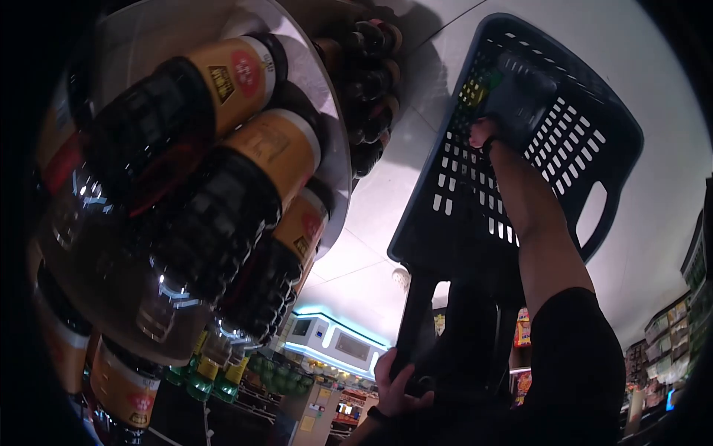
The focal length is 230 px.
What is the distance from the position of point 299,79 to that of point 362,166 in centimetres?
39.2

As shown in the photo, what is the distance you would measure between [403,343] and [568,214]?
46.5 centimetres

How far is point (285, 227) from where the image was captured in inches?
10.69

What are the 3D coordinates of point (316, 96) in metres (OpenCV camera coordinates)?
(-0.070, -0.161, 0.236)

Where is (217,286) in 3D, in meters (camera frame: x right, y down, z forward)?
(-0.130, 0.048, 0.154)

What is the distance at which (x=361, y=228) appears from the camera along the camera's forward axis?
130.0 centimetres

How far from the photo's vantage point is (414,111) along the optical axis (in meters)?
0.780

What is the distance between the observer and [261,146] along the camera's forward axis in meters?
0.183

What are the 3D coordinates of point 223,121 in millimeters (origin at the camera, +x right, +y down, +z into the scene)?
(-135, -97, 155)

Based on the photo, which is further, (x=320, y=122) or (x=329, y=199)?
(x=329, y=199)

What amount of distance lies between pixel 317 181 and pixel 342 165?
0.165 feet

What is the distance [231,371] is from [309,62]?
1.985 ft

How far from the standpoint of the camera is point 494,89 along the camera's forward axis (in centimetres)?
56.6

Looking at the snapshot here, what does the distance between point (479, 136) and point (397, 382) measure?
1.760 ft

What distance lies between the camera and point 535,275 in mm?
213

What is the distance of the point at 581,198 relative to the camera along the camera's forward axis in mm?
342

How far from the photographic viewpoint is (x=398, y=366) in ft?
1.105

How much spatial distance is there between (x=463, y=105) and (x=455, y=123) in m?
0.100

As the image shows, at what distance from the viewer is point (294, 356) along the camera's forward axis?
249.5cm
